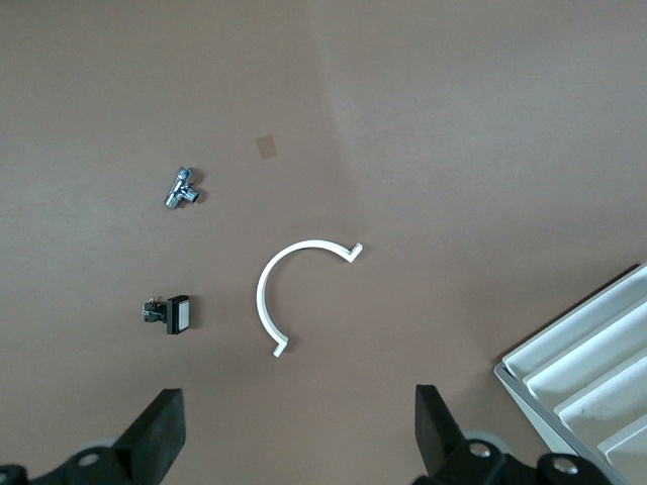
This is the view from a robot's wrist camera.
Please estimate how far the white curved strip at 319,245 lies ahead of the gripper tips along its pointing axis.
The white curved strip at 319,245 is 39.3 centimetres ahead.
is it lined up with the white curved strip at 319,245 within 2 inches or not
Yes
